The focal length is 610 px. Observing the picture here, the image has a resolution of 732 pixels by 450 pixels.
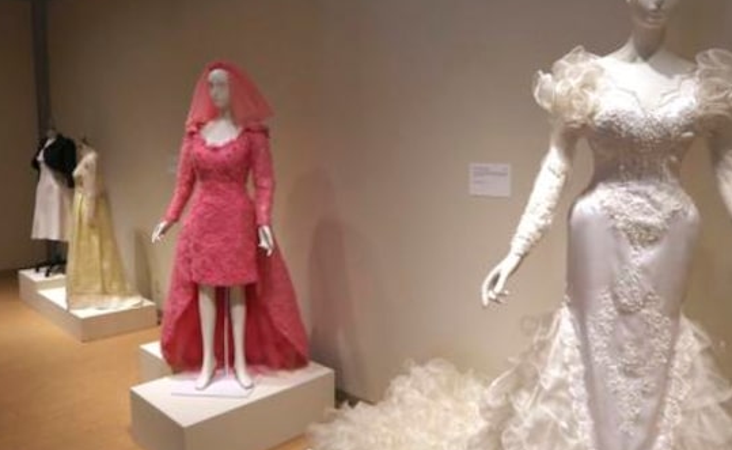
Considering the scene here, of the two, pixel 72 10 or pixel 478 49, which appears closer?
pixel 478 49

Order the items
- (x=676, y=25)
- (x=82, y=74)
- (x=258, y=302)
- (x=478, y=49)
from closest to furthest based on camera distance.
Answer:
(x=676, y=25), (x=478, y=49), (x=258, y=302), (x=82, y=74)

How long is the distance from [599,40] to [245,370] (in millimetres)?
2053

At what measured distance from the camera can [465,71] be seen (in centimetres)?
252

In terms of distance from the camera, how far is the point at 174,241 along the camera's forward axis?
187 inches

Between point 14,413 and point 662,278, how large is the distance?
3.20 metres

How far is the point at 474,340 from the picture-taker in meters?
2.61

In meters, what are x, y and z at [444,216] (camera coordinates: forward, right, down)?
(2.67, 0.35, -0.03)

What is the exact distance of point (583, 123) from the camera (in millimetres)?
1519

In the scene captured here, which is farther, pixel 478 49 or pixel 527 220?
pixel 478 49

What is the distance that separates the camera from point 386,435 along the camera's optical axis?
2.04 m

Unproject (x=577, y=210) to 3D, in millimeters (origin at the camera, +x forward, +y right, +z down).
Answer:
(1566, 551, -38)

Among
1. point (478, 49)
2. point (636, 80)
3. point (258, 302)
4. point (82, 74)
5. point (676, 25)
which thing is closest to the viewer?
point (636, 80)

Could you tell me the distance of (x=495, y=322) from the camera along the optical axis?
2.53m

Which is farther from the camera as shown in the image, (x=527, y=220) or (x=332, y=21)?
(x=332, y=21)

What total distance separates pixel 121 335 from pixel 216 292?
6.46ft

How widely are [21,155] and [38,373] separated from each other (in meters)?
3.77

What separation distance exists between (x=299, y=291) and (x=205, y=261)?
35.4 inches

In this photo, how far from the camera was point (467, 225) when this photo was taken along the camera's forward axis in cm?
258

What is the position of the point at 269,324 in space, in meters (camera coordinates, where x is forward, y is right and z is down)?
(2.99, -0.47, 0.49)

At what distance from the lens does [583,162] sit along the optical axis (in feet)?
7.18

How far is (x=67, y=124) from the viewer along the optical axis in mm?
6357

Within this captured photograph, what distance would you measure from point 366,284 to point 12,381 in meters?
2.22
